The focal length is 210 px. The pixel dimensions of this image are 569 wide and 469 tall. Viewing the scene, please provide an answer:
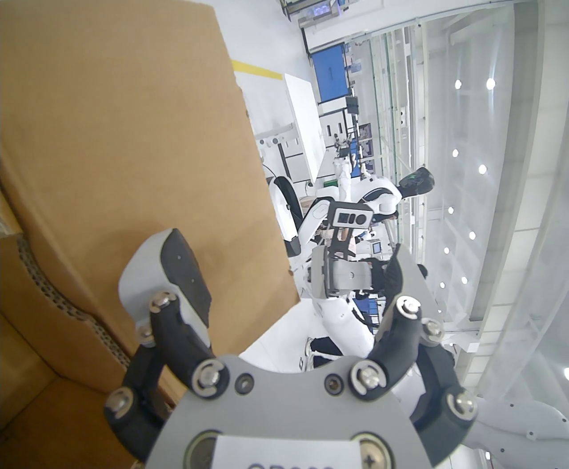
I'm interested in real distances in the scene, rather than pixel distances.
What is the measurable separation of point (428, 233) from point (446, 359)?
8448 millimetres

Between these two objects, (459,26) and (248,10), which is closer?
(248,10)

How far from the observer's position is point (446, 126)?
18.601ft

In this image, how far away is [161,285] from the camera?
0.079 meters

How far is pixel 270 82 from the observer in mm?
2725

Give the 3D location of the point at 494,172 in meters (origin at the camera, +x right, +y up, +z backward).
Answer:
(4.916, 1.483, -4.809)

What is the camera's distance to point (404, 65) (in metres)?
5.482

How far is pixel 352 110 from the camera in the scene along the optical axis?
487.5 centimetres

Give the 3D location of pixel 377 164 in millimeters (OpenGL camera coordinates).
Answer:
(2850, 2270, -6886)

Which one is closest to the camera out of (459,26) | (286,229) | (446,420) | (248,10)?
(446,420)

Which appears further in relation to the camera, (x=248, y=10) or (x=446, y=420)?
(x=248, y=10)

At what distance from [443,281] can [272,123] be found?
840.1cm

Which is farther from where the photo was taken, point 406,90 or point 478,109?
point 406,90

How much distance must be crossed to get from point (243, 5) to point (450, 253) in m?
8.439

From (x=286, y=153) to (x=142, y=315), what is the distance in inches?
116.08

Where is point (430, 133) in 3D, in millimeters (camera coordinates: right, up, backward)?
(3981, 2877, -5860)

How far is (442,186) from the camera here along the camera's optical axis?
641.9 centimetres

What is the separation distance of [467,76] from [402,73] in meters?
1.621

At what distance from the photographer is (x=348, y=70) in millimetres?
5912

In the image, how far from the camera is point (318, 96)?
247.28 inches

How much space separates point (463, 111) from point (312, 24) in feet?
14.544

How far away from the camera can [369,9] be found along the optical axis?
15.142 feet

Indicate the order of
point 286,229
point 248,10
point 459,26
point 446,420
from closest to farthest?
point 446,420 < point 286,229 < point 248,10 < point 459,26
